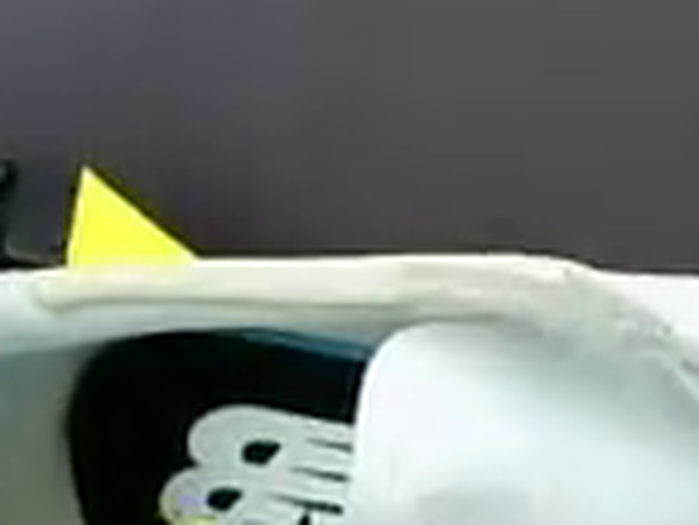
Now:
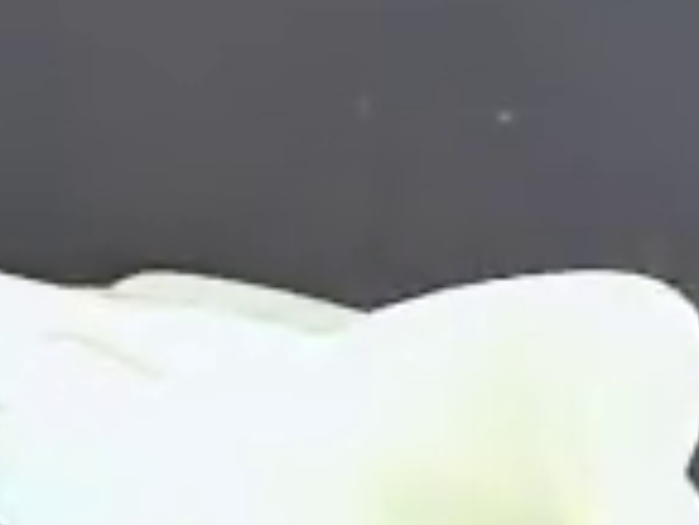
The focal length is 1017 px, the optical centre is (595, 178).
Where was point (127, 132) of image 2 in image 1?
out of view
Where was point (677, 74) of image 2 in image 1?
out of view
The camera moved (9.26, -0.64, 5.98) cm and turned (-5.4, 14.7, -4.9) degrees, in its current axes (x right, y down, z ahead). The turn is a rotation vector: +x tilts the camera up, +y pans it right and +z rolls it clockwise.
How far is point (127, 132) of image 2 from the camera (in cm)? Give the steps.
Match in image 1: out of view, so can't triangulate
Estimated depth ≈ 18.4 cm
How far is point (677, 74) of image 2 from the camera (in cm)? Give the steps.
Match in image 1: out of view, so can't triangulate
Estimated depth ≈ 21.7 cm
